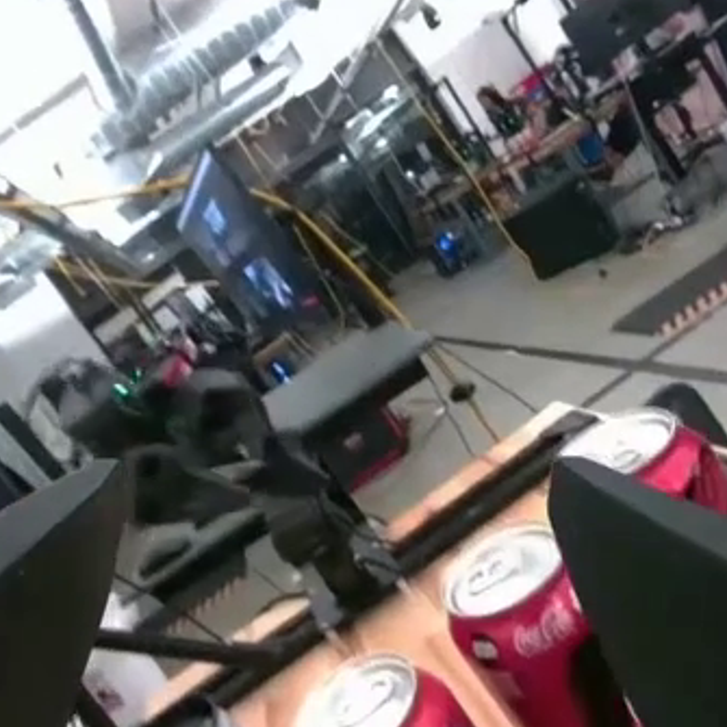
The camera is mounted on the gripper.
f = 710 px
**Question:** The cans at (545, 600) is on the left or the right of the end effector?
**Answer:** right

**Question:** how far ahead of the gripper tips is the cans at (545, 600) along its axis
Answer in metres.
**Answer:** 0.108 m

